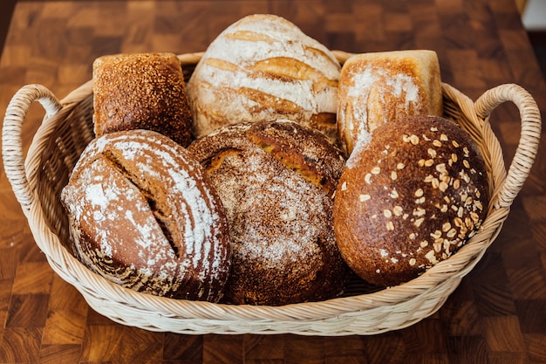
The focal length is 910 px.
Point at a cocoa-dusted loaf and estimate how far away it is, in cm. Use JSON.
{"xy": [277, 209], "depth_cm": 110.9}
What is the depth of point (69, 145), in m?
1.245
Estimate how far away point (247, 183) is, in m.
1.127
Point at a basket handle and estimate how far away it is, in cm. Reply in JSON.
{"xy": [525, 135], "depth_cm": 101.4}
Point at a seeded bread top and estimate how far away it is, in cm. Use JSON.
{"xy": [409, 198], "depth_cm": 102.3}
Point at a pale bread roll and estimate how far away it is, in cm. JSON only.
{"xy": [264, 78], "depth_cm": 122.9}
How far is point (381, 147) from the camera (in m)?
1.058
